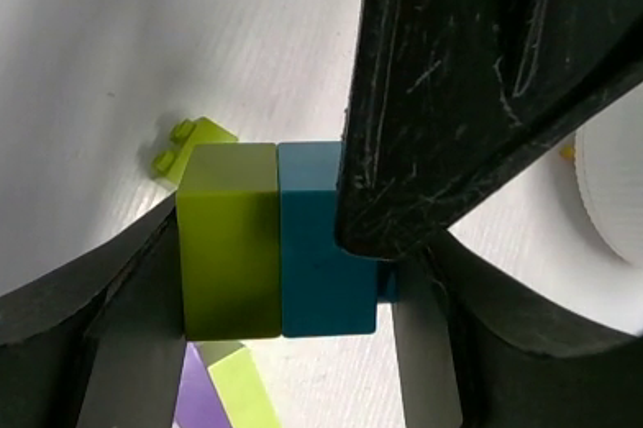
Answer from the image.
### Which side of the cyan lego at (x=327, y=284) is the midpoint between the lime green brick at (x=228, y=207) and the cyan lego at (x=327, y=284), left or right?
left

### If a detector's box for the cyan lego at (x=327, y=284) landed squarely on the lime green brick at (x=228, y=207), is the box displaced to the left or right of where it belongs?
left

